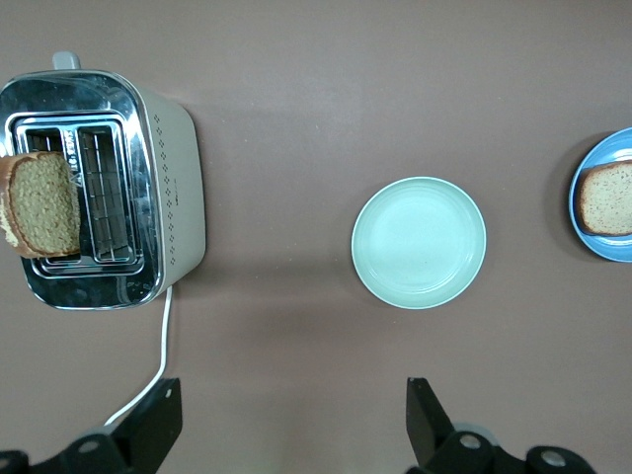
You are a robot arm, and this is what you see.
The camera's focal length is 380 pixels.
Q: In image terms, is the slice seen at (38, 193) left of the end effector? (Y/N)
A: Y
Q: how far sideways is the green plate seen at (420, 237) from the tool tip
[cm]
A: 16 centimetres to the right
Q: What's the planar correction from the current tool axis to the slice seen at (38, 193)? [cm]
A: 27 centimetres to the left, then 9 centimetres up
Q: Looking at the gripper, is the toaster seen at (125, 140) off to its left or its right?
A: Left
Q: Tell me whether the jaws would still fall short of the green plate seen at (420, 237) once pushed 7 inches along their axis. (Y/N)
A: Y
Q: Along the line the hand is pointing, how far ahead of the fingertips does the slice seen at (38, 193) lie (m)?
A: 0.22 metres
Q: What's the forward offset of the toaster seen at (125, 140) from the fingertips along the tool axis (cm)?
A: 23 centimetres
